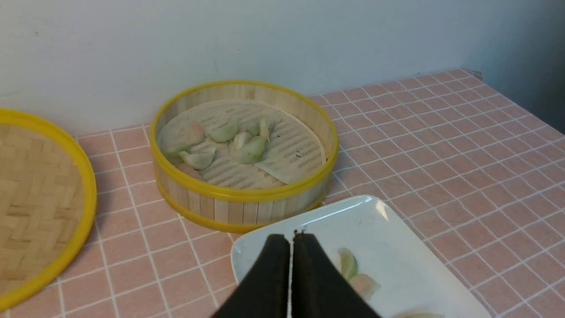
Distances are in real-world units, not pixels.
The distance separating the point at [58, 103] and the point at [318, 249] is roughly 57.7 centimeters.
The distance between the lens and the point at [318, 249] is 10.4 centimeters.
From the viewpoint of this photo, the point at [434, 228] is 54.9 centimeters away.
